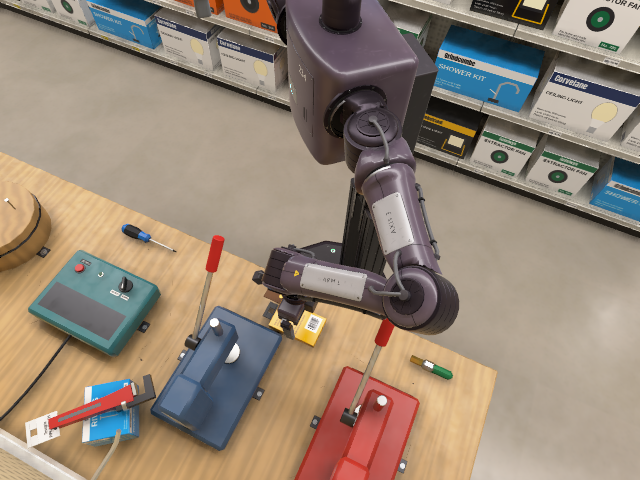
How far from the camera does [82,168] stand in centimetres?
257.1

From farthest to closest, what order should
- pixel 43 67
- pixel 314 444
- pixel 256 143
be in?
pixel 43 67 > pixel 256 143 > pixel 314 444

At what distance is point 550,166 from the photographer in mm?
2281

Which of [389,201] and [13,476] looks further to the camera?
[13,476]

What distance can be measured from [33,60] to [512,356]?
3.427 meters

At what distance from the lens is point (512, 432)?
192.1 centimetres

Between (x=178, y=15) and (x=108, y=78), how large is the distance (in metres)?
0.682

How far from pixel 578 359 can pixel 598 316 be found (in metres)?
0.266

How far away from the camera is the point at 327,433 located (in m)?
1.034

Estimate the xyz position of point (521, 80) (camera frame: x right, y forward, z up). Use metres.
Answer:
(0.887, 1.989, 0.702)

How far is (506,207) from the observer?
2519mm

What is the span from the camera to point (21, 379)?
1.104 meters

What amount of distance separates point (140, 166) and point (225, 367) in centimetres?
183.9

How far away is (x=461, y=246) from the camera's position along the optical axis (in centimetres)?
238.2

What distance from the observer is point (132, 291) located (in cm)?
116.5

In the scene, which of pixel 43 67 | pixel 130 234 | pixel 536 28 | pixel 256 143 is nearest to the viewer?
pixel 130 234

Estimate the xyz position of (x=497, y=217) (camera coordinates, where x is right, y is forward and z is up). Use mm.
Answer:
(975, 2483, 124)

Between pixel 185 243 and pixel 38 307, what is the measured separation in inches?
15.58

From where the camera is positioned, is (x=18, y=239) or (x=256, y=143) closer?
(x=18, y=239)

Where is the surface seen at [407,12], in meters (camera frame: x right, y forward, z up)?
(0.406, 2.096, 1.054)

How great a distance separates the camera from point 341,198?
8.258ft

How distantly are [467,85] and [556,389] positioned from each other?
1.442m

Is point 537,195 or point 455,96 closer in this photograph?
point 455,96
